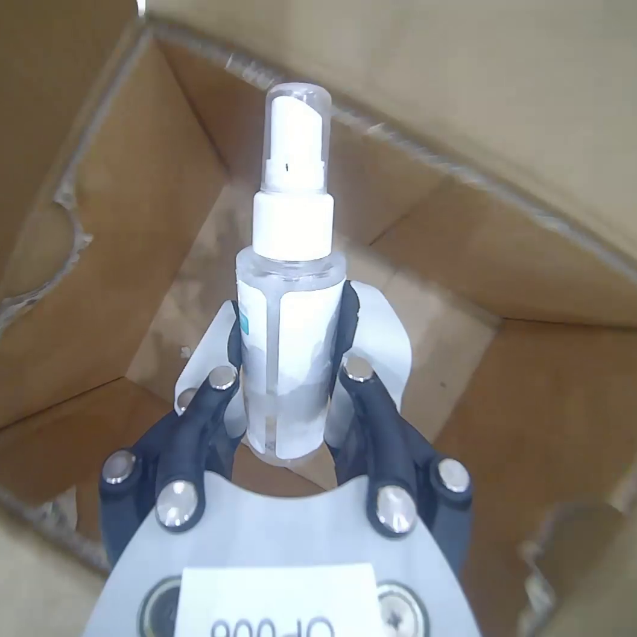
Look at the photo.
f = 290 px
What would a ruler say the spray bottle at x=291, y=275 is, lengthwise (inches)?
Maybe 5.4 inches.
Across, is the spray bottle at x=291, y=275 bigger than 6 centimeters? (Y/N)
N.
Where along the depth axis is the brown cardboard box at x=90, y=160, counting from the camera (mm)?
126 millimeters, roughly.
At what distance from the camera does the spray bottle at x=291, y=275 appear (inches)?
3.7 inches or so.
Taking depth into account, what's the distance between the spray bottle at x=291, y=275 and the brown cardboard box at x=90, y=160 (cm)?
approx 11.1 centimeters
